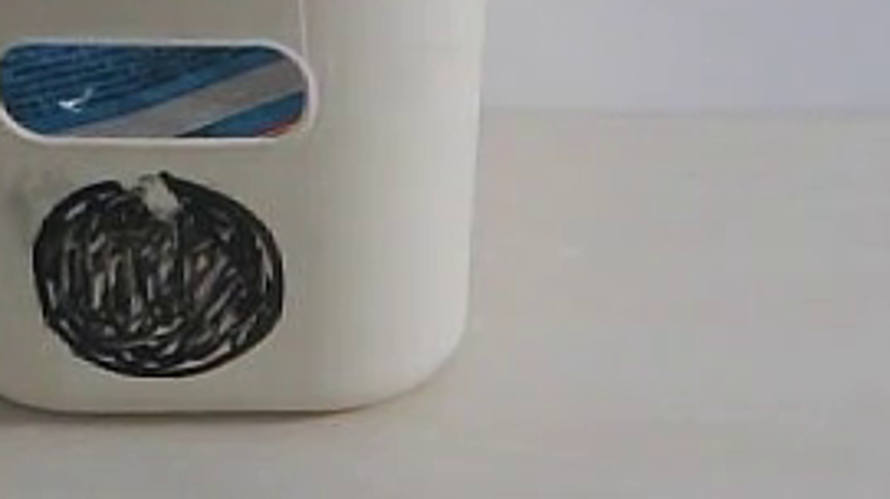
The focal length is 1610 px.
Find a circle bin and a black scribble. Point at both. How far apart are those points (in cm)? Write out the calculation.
Circle bin: at (339, 215), depth ≈ 43.4 cm
Black scribble: at (159, 270), depth ≈ 44.0 cm
Gap in the image plane ≈ 5.2 cm
Depth gap = 44.0 - 43.4 = 0.6 cm
Straight-line distance = √(gap in the image plane² + depth gap²) = √(5.2² + 0.6²) = 5.2 cm
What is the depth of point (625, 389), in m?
0.491
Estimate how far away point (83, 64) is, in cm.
41.6
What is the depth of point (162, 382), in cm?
46.3
